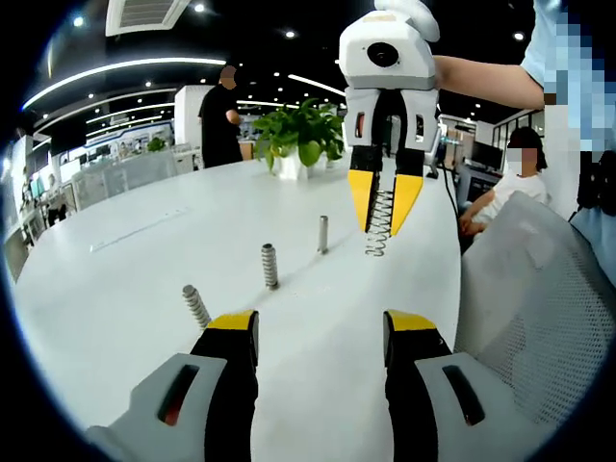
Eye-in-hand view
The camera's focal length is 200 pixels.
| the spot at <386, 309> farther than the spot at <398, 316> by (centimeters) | 11.3 |
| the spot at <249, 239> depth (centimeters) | 34.2 |
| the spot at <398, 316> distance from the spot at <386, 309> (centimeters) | 12.8 |
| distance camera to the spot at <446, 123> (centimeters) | 459.6 |
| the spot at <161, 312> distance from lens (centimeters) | 17.3 |
